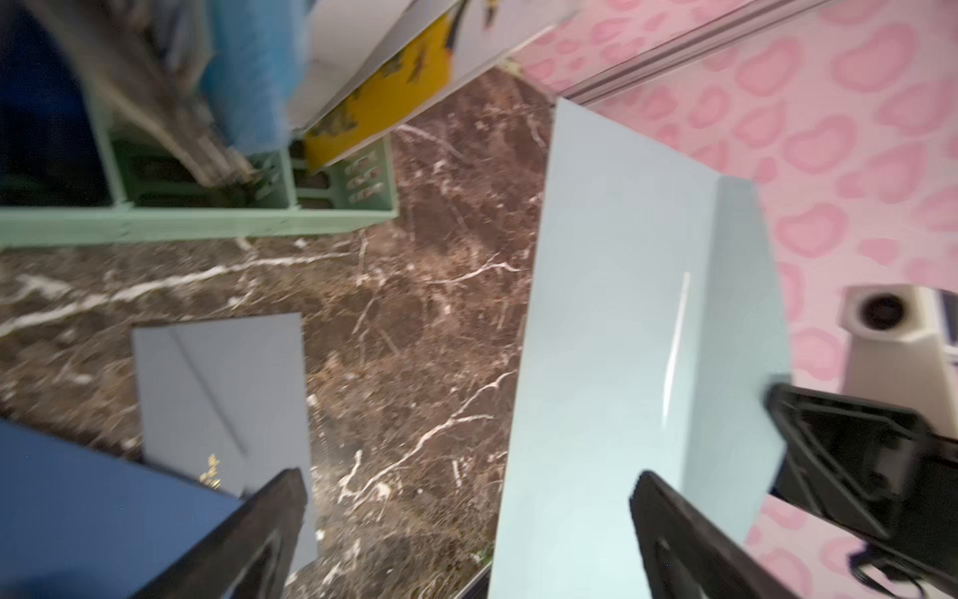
The grey envelope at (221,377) has a depth from the camera of 264 mm.
With respect to the fingers, the grey envelope is located on the left.
